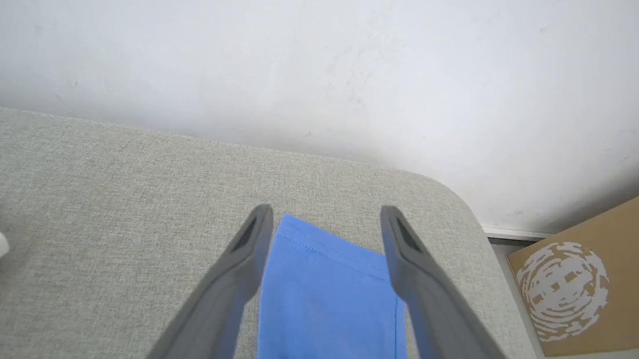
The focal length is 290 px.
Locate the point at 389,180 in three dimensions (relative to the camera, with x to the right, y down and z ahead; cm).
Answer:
(7.9, 0.1, 32.0)

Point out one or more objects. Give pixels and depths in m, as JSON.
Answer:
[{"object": "blue sleeve", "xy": [329, 305], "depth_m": 0.202}]

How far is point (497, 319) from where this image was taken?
248 mm

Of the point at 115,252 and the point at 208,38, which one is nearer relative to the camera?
the point at 115,252

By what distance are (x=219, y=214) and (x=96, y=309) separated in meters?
0.091

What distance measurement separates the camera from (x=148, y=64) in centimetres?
30.5

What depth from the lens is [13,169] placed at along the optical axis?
0.200m

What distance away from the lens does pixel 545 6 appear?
25.8cm

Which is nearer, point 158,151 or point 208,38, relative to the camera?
point 158,151

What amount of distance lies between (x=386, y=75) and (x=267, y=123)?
164mm

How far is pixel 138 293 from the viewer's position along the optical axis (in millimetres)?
172

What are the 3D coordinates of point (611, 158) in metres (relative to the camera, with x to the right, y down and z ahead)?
(0.516, -0.037, 0.473)

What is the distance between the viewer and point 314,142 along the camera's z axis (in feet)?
1.370

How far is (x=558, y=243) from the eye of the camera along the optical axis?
60.1 centimetres

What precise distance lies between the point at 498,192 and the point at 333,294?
0.498 m

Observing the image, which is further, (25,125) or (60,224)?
(25,125)

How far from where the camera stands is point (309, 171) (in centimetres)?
28.7

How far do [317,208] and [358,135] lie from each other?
0.186m
